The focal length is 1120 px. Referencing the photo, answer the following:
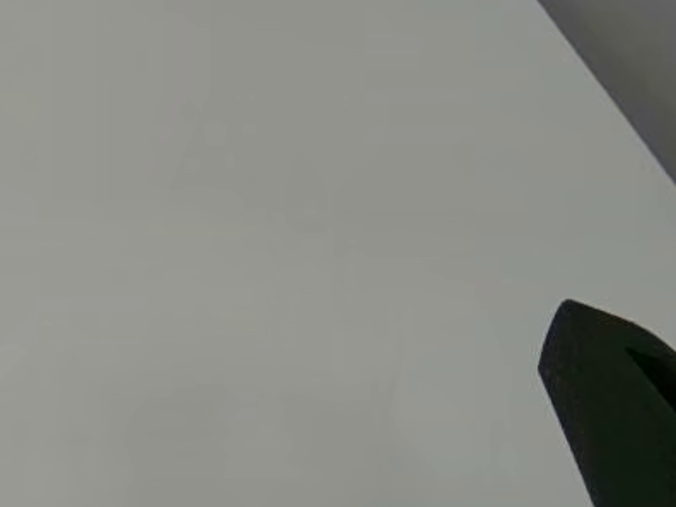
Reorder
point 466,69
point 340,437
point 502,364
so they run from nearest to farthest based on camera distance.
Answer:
1. point 340,437
2. point 502,364
3. point 466,69

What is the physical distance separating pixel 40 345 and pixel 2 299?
2.5 cm

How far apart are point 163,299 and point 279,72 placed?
0.168 m

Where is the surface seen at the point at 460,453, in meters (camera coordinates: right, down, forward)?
(0.032, 0.056, 0.323)

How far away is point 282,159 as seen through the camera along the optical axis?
1.428 ft

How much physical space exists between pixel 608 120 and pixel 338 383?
0.207m

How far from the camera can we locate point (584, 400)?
128 mm

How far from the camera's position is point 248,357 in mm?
341

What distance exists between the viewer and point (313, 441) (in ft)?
1.040

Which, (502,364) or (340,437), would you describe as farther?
(502,364)

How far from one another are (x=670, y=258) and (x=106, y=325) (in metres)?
0.195

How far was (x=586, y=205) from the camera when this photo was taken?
0.438 m

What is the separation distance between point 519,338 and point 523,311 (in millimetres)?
14

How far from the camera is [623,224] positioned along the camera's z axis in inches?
17.02

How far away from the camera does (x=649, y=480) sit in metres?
0.114

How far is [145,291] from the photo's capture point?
1.171 ft

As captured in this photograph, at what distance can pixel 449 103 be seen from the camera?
490mm

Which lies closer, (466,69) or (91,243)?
(91,243)

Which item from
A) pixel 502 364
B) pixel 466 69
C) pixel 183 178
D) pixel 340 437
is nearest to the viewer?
pixel 340 437

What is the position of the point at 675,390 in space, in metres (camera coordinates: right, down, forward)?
(0.032, 0.014, 0.119)

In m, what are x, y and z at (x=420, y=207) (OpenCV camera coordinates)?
(0.027, -0.015, 0.422)
